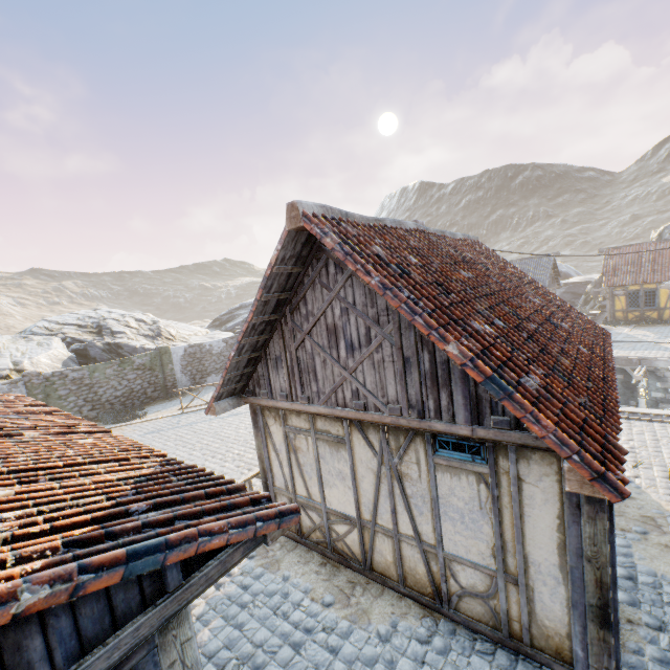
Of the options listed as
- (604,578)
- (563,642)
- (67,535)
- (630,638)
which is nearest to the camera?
(67,535)

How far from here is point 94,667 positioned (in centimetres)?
175

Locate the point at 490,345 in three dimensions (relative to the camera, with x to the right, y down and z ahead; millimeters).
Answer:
(1747, 123, 3764)

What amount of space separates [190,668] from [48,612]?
1147mm

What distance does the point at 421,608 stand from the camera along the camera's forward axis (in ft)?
16.7

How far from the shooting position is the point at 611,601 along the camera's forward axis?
3.77 metres

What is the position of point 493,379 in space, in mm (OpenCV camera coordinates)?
(1467, 412, 3100)

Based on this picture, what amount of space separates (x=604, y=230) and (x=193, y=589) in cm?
10359

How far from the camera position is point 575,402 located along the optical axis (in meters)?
3.58

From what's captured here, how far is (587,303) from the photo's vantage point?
114ft

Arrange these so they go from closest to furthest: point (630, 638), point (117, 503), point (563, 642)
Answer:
1. point (117, 503)
2. point (563, 642)
3. point (630, 638)

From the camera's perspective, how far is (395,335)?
14.2ft

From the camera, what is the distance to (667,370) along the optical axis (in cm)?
1545

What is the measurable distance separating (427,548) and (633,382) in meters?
16.0

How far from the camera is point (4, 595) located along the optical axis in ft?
4.95

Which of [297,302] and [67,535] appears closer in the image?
[67,535]

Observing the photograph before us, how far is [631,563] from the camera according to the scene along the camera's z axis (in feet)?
17.6

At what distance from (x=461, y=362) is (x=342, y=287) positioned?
2.12 metres

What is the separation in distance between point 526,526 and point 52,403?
20.9 meters

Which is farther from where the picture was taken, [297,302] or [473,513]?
[297,302]

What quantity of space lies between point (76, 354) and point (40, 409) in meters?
17.8

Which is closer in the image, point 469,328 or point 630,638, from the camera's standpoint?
point 469,328

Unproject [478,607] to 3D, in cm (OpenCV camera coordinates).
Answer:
(197, 373, 459)
